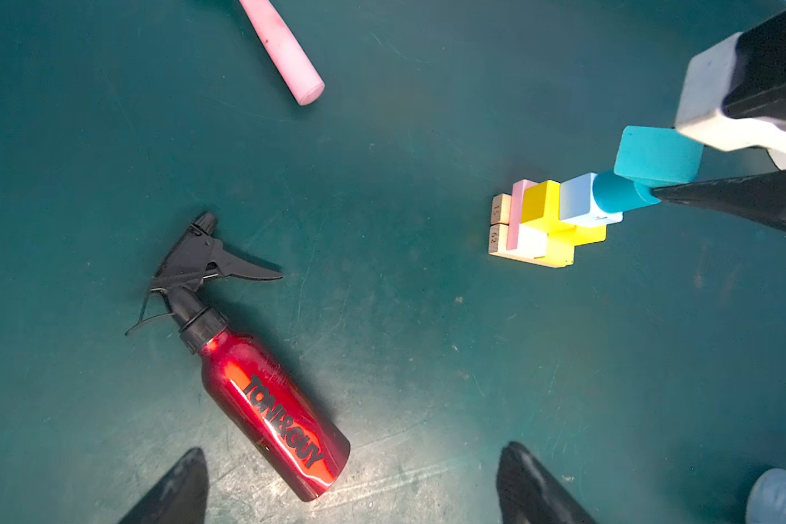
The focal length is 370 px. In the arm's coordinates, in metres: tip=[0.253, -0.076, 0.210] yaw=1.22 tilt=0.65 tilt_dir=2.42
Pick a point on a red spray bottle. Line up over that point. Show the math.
Red spray bottle: pixel (272, 412)
Going straight down, the gripper lands at: (281, 367)
Error right in the picture ~ -0.006 m
Error up in the picture ~ -0.024 m
Picture right, in the arm's axes = (cos(yaw), sin(yaw)) = (cos(1.22), sin(1.22)) = (0.344, 0.939)
Picture up, in the arm's axes = (-sin(yaw), cos(yaw)) = (-0.939, 0.344)
Move = error right * picture right + error up * picture up = -0.006 * (0.344, 0.939) + (-0.024) * (-0.939, 0.344) = (0.020, -0.014) m
Goal = tip + move = (0.253, -0.076) + (0.020, -0.014) = (0.273, -0.090) m
Length of the move = sqrt(0.020**2 + (-0.014)**2) = 0.024 m
Lined up to begin with (within 0.02 m)? 0.024 >= 0.02, so no
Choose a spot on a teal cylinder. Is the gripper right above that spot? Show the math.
Teal cylinder: pixel (619, 195)
Going straight down, the gripper lands at: (281, 367)
Error right in the picture ~ 0.217 m
Error up in the picture ~ 0.106 m
Picture right, in the arm's axes = (cos(yaw), sin(yaw)) = (cos(1.22), sin(1.22)) = (0.344, 0.939)
Picture up, in the arm's axes = (-sin(yaw), cos(yaw)) = (-0.939, 0.344)
Move = error right * picture right + error up * picture up = 0.217 * (0.344, 0.939) + 0.106 * (-0.939, 0.344) = (-0.025, 0.240) m
Goal = tip + move = (0.253, -0.076) + (-0.025, 0.240) = (0.228, 0.164) m
Length of the move = sqrt((-0.025)**2 + 0.240**2) = 0.241 m
Lined up (within 0.02 m)? 0.241 >= 0.02, so no
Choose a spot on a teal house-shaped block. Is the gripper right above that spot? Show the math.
Teal house-shaped block: pixel (655, 159)
Going straight down, the gripper lands at: (281, 367)
Error right in the picture ~ 0.197 m
Error up in the picture ~ 0.114 m
Picture right, in the arm's axes = (cos(yaw), sin(yaw)) = (cos(1.22), sin(1.22)) = (0.344, 0.939)
Picture up, in the arm's axes = (-sin(yaw), cos(yaw)) = (-0.939, 0.344)
Move = error right * picture right + error up * picture up = 0.197 * (0.344, 0.939) + 0.114 * (-0.939, 0.344) = (-0.039, 0.224) m
Goal = tip + move = (0.253, -0.076) + (-0.039, 0.224) = (0.214, 0.148) m
Length of the move = sqrt((-0.039)**2 + 0.224**2) = 0.227 m
Lined up (within 0.02 m)? 0.227 >= 0.02, so no
